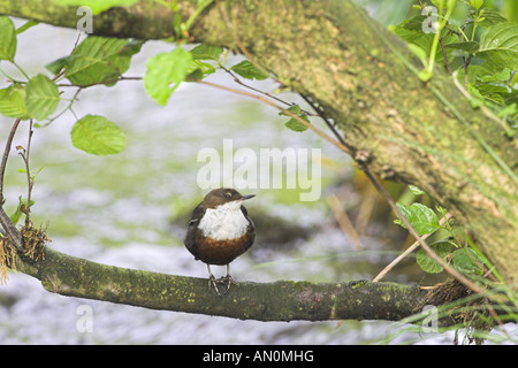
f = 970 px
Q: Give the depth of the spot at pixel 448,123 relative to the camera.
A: 0.97 m.
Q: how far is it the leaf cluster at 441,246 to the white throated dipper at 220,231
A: 0.39 m.
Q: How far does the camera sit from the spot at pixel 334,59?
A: 0.97 m.
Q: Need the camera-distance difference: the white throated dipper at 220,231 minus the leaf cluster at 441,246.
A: 0.25 m.
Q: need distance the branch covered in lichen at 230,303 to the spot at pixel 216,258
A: 0.26 m.
